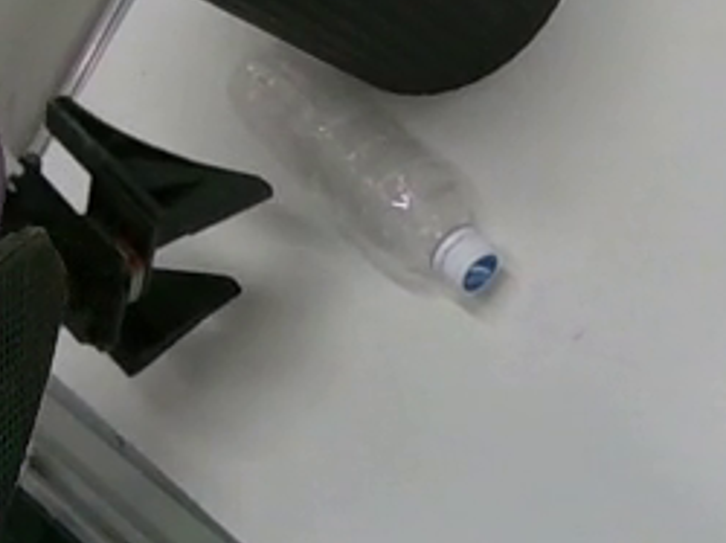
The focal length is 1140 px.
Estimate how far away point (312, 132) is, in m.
0.73
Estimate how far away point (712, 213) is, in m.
0.59
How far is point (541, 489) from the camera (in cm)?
58.5
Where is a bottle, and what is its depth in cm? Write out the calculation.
Position in the image: (396, 196)
Edge pixels: (335, 209), (406, 133)
Span in the image = sqrt((406 - 335)^2 + (209 - 133)^2) = 104 px
Actual span: about 6.5 cm
Distance = focal length * actual span / span in the image = 1140 * 6.5 / 104 = 71.2 cm
